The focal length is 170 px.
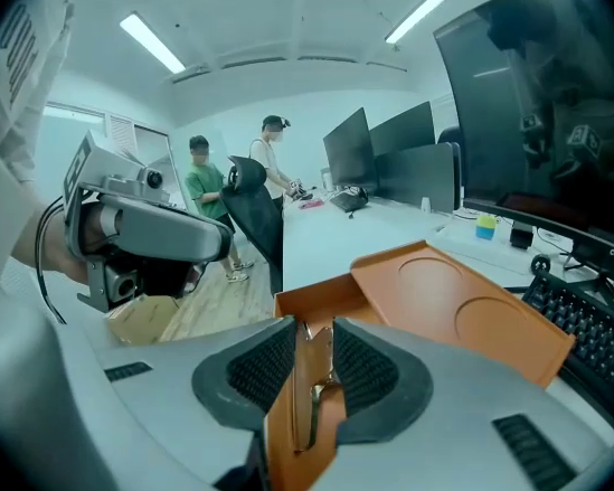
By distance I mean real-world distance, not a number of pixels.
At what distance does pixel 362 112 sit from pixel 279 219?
2.364 ft

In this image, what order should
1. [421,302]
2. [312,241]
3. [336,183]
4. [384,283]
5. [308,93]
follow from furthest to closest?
[308,93], [336,183], [312,241], [384,283], [421,302]

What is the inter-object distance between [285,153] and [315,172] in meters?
0.641

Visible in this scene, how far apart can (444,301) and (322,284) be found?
6.23 inches

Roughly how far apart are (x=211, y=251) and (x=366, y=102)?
3.915 m

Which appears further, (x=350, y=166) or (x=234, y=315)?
(x=234, y=315)

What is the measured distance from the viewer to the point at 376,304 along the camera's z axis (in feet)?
0.590

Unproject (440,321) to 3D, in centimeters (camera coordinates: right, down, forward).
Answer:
(12.7, 7.6, 13.1)

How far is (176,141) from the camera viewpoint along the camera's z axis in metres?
2.314

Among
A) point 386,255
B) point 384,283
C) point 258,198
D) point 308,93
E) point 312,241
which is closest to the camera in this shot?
point 384,283

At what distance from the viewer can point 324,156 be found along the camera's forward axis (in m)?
2.818

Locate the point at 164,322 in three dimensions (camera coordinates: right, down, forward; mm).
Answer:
(-1422, 796, 1346)

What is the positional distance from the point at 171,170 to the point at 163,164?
0.616 ft

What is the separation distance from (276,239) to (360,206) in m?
0.465

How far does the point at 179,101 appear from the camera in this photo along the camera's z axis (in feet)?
6.796

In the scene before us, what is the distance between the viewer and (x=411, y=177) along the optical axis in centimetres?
62.0

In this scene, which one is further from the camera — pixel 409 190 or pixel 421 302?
pixel 409 190

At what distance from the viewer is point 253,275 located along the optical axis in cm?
196.5

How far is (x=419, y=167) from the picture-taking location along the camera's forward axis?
54.7cm

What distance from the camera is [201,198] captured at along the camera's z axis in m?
1.500

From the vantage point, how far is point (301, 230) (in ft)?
2.355

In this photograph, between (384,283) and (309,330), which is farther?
(309,330)

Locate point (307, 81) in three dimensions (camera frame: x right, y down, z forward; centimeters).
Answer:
(-1.7, -301.9, 231.5)
